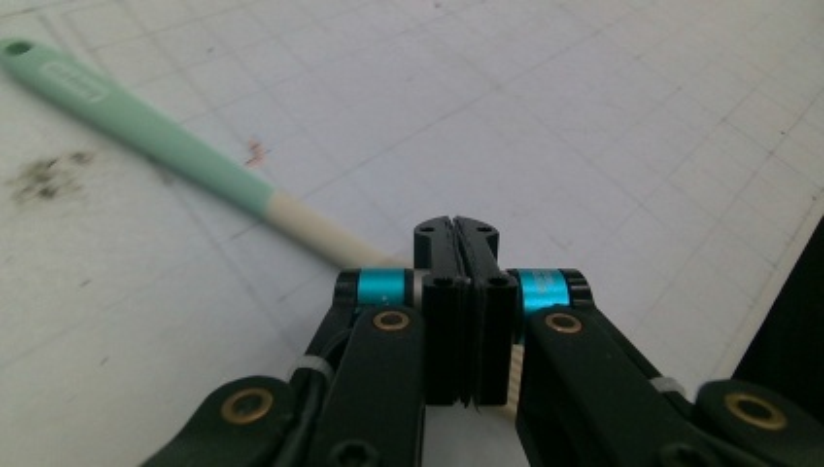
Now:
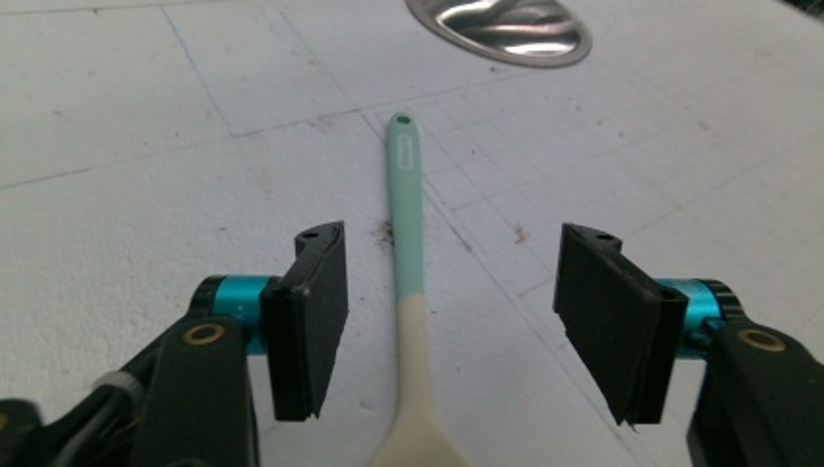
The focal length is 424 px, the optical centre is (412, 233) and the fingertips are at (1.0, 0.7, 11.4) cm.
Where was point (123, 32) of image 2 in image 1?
out of view
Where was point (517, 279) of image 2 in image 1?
[235, 214]
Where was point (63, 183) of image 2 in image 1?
out of view
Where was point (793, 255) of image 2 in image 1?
[636, 128]
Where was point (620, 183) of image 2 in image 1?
[422, 66]
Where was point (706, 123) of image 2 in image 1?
out of view
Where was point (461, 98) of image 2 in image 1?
out of view
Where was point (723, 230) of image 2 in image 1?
[553, 109]
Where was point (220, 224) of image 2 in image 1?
out of view
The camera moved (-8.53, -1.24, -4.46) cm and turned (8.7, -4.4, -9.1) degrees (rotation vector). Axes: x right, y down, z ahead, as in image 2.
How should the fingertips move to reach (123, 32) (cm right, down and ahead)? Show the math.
In image 1: out of view, so can't triangulate
Depth ~ 22.7 cm
Right of the camera ~ -15.7 cm
Down from the camera ~ -10.9 cm
From the fingertips = (right, down, depth) - fingertips = (-15.7, -10.9, 22.7) - (1.0, 0.7, 11.4) = (-16.7, -11.6, 11.3) cm
Between the fingers? no
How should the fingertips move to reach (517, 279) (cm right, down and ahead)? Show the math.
In image 1: (235, 214)
Lens distortion: small
With the camera's turn undone = (235, 214) rotated by (-8.7, 4.4, 9.1) degrees = (272, 253)
Shift in x = 272 - 517 = -245 px
Pixels from centre = 272 - 412 = -140 px
Depth = (focal length * move right - pixels from centre * move ahead) / shift = (424 * (-8.53) - (-140) * (-4.46)) / (-245) = (-3616.72 - 624.4) / (-245) = -4241.12 / (-245) = 17.3 cm
Right of the camera = (x - centre x) * depth / focal length = (517 - 412) * 17.3 / 424 = 4.3 cm
Down from the camera = (y - centre y) * depth / focal length = (279 - 233) * 17.3 / 424 = 1.9 cm
From the fingertips = (right, down, depth) - fingertips = (4.3, 1.9, 17.3) - (1.0, 0.7, 11.4) = (3.3, 1.2, 5.9) cm
Between the fingers? no
